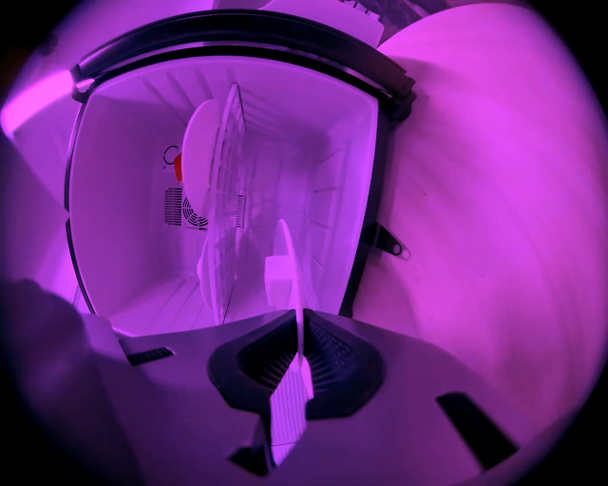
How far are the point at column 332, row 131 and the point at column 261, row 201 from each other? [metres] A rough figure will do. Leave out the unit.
0.21

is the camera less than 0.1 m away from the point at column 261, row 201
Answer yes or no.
No.

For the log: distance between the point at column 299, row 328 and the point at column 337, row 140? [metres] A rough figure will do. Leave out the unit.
0.26

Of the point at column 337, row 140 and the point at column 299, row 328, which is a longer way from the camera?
point at column 337, row 140

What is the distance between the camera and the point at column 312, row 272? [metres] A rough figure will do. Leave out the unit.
0.28

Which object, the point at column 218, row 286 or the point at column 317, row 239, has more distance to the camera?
point at column 317, row 239

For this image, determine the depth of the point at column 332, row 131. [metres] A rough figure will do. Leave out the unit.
0.21

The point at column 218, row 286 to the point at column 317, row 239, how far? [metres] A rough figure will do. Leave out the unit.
0.19

